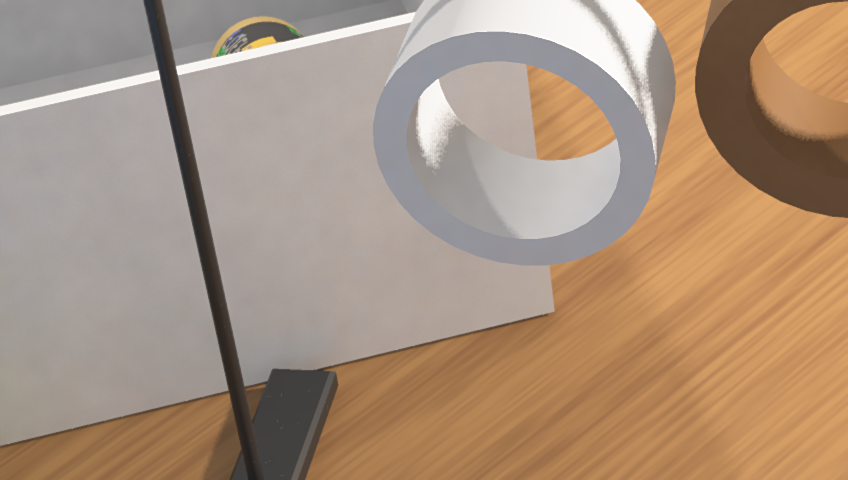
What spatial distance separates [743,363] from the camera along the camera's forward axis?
112.6 centimetres

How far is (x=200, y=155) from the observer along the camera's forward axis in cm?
107.6

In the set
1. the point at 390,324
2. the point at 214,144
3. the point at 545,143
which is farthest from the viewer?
the point at 545,143

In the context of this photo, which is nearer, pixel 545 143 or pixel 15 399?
pixel 15 399

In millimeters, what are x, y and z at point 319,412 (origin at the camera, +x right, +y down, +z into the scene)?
(-46, 76, 1118)

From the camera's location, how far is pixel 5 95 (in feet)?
4.488

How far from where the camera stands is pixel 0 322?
1.101 meters

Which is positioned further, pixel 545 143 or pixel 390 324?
pixel 545 143

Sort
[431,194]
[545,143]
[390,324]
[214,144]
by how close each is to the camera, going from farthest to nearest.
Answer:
[545,143] → [390,324] → [214,144] → [431,194]

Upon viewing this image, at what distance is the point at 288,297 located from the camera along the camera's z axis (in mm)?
1129

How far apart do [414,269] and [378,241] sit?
0.024 meters

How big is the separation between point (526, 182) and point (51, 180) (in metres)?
0.236

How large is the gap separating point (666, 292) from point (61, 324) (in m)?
0.278

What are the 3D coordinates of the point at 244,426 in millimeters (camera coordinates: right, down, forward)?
(-75, 78, 1056)

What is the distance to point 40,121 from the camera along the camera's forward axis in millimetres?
1048

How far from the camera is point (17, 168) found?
3.474 ft

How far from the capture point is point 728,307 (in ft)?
3.802

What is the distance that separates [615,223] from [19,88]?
22.18 inches

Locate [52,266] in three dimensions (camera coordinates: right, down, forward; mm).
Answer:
(-160, 11, 1091)

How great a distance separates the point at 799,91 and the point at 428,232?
0.228 meters

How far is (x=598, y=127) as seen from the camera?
1286mm

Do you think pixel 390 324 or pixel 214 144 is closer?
pixel 214 144

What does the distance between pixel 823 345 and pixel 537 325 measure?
0.429ft
